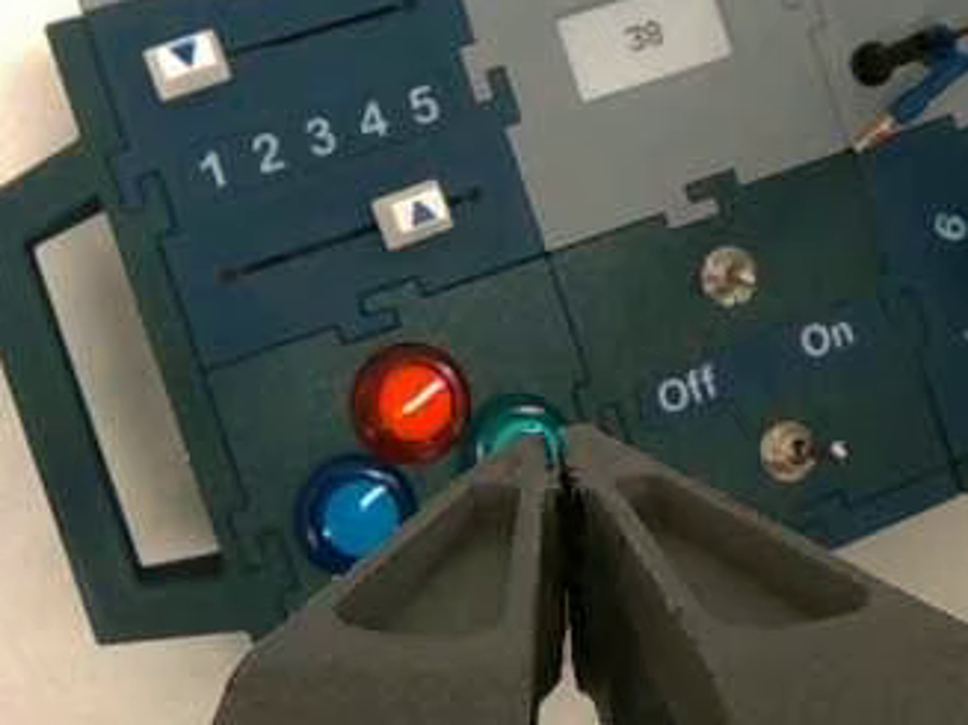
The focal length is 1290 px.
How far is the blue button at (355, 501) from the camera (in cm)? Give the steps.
Physical size ≈ 3.0 cm
Edges: (306, 551), (390, 467)
Size in the image = √((390 − 306)² + (551 − 467)²) = 119 px
Distance from the camera = focal length × physical size / size in the image = 1290 × 3.0 / 119 = 32.5 cm
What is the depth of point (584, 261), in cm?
36.2
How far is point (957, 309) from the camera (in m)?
0.387
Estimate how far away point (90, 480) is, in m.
0.329
